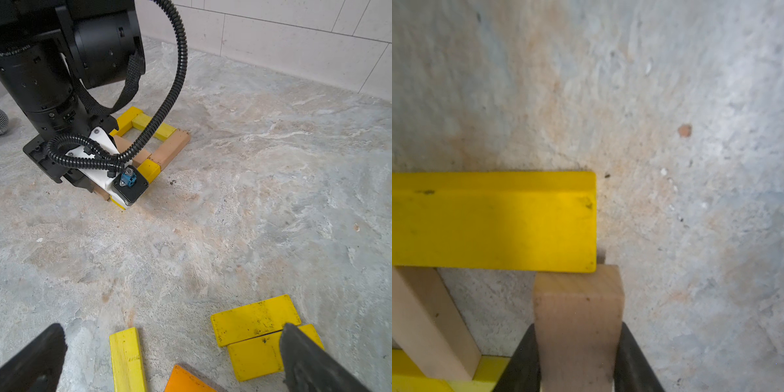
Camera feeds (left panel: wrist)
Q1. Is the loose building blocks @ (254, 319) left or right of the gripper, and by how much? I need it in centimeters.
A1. right by 9.2 cm

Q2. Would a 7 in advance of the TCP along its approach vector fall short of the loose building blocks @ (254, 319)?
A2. nope

